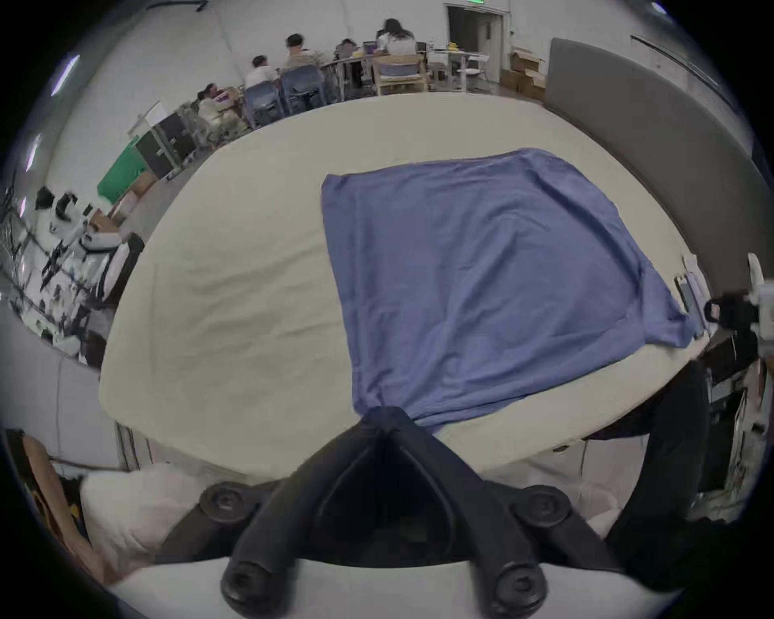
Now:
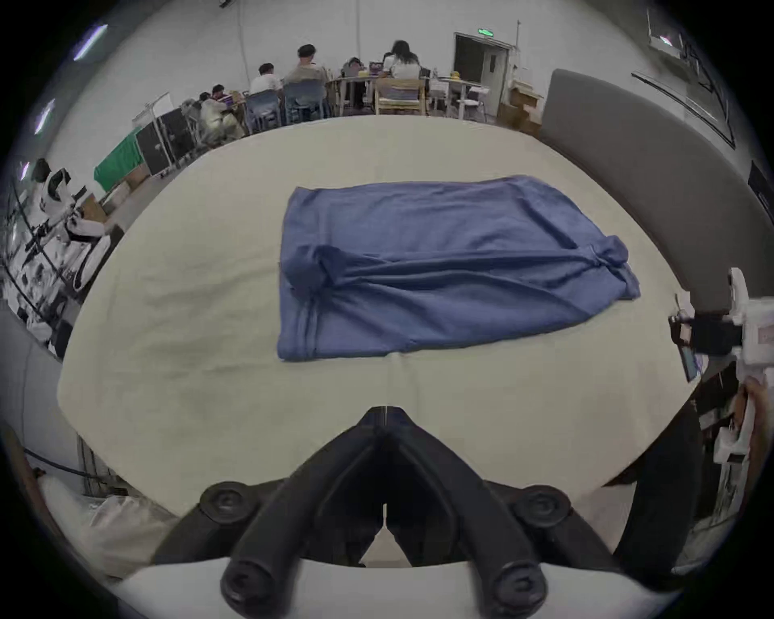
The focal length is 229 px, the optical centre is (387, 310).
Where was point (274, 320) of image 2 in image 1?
[331, 289]
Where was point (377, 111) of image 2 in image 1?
[379, 90]
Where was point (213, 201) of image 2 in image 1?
[242, 194]
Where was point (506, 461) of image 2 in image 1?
[531, 389]
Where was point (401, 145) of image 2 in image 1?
[414, 126]
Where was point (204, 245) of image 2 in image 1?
[246, 233]
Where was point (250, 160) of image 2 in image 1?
[268, 152]
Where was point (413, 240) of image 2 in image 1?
[440, 214]
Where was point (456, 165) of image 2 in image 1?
[468, 142]
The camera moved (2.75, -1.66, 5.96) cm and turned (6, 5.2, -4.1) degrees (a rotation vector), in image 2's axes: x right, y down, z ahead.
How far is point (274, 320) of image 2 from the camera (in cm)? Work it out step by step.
Same point in image 1: (331, 289)
Lens distortion: too large to triangulate
Estimated depth ≈ 25.3 cm
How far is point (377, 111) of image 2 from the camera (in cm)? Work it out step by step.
Same point in image 1: (379, 90)
Lens distortion: too large to triangulate
Estimated depth ≈ 199.7 cm
